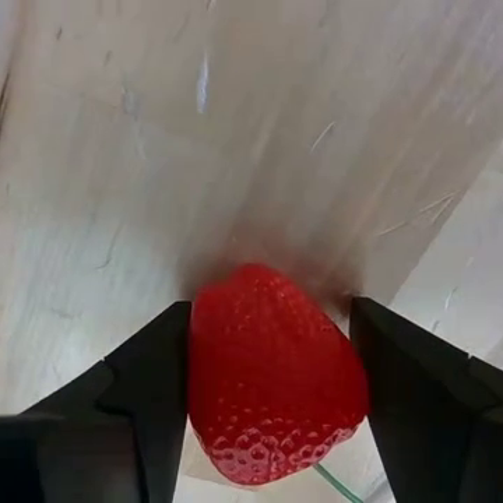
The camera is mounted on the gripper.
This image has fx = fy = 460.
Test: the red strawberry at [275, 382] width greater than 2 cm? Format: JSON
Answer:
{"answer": true}
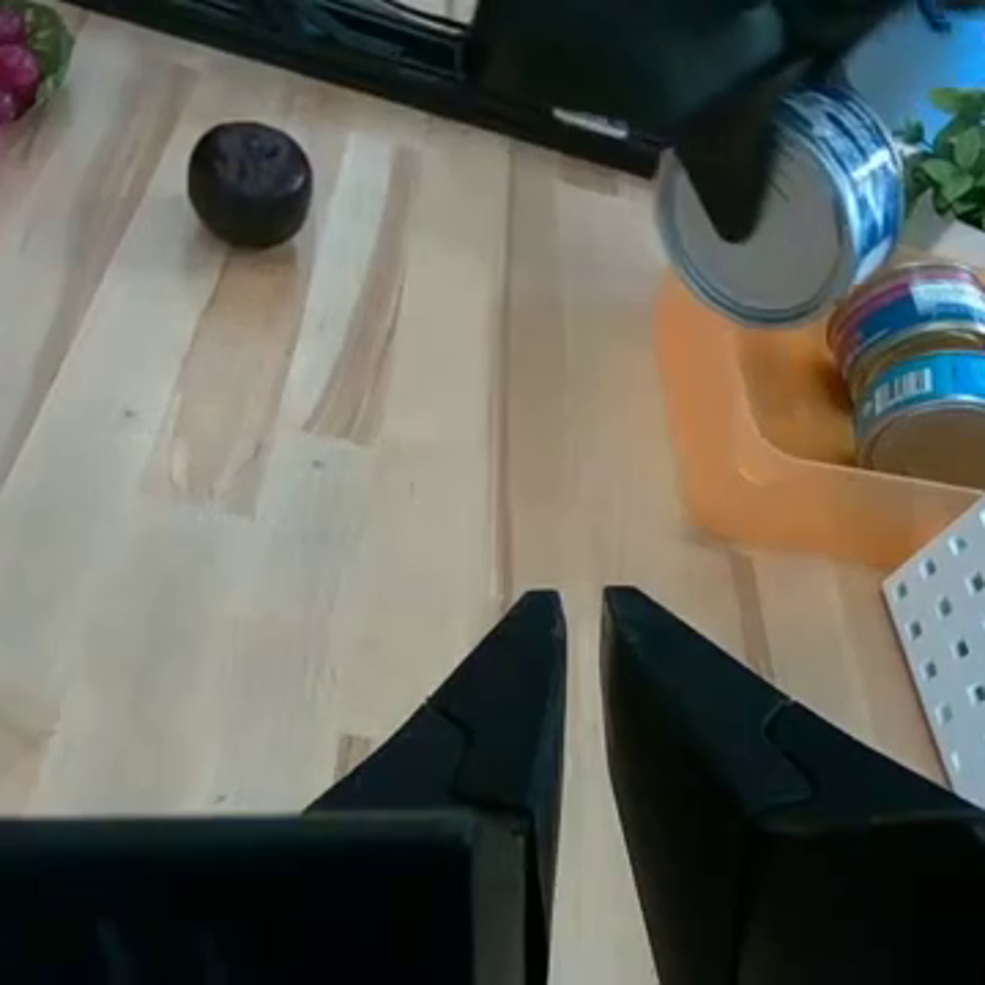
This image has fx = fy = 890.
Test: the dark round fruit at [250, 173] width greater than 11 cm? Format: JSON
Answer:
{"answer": false}
